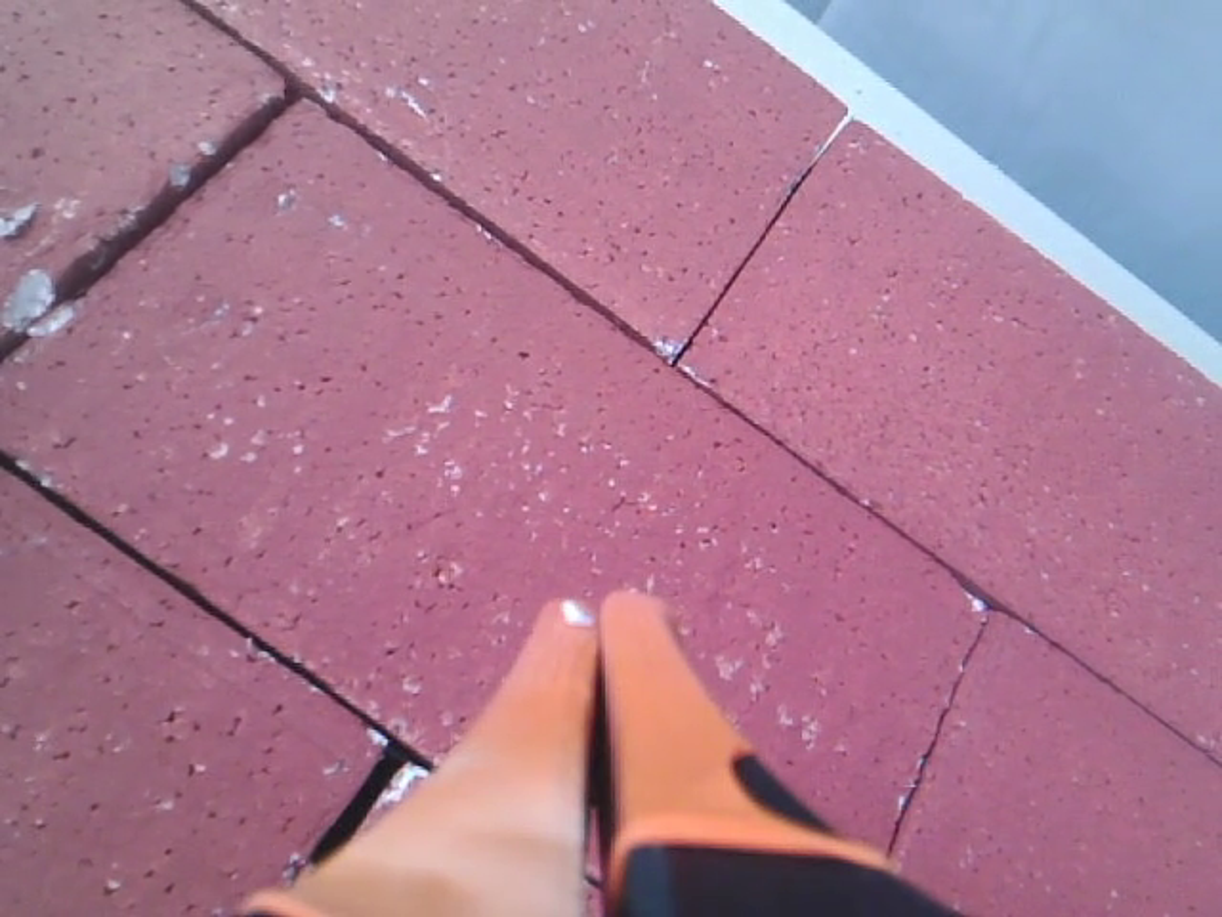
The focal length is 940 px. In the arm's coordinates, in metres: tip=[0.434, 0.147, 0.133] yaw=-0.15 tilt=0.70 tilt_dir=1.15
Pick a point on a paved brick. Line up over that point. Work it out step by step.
Paved brick: at (319, 396)
Where the gripper would land: (492, 690)
Offset right in the picture ~ -0.046 m
Offset up in the picture ~ 0.068 m
Picture right, in the arm's axes = (cos(yaw), sin(yaw)) = (cos(-0.15), sin(-0.15)) = (0.989, -0.149)
Picture up, in the arm's axes = (-sin(yaw), cos(yaw)) = (0.149, 0.989)
Move = offset right * picture right + offset up * picture up = -0.046 * (0.989, -0.149) + 0.068 * (0.149, 0.989) = (-0.035, 0.074) m
Goal = tip + move = (0.434, 0.147) + (-0.035, 0.074) = (0.399, 0.221) m
Distance to move = sqrt((-0.035)**2 + 0.074**2) = 0.082 m
Already lined up (within 0.02 m)? 0.082 >= 0.02, so no
